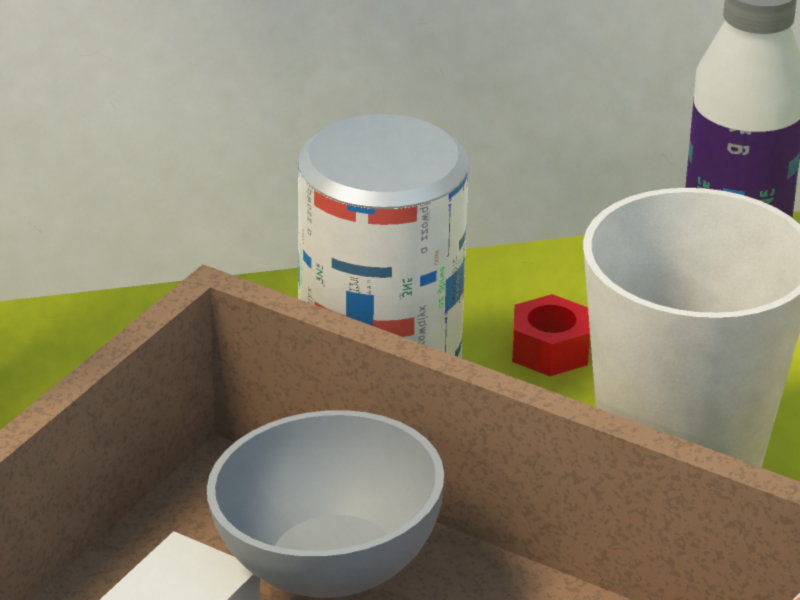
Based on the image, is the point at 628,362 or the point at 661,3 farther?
the point at 661,3

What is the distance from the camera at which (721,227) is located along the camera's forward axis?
103.0 cm

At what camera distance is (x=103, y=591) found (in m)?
0.98

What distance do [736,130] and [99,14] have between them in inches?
16.76

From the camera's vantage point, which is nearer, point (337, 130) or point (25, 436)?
point (25, 436)

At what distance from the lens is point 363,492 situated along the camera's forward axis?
3.226 feet

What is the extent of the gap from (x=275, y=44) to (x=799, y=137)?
396mm

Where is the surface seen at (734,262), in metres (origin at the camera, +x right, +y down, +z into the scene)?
(0.131, -0.015, 1.034)

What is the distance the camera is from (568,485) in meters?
0.97

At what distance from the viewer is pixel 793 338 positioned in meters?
0.99

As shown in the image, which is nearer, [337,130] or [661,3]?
[337,130]

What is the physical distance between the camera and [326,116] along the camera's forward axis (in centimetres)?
147.4

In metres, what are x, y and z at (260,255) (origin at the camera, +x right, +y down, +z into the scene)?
(-0.080, -0.026, 1.516)

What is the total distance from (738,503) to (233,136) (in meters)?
0.60

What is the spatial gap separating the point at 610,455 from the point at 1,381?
0.28 m

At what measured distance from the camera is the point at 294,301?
101.7 centimetres

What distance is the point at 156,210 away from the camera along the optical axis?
1.48 metres
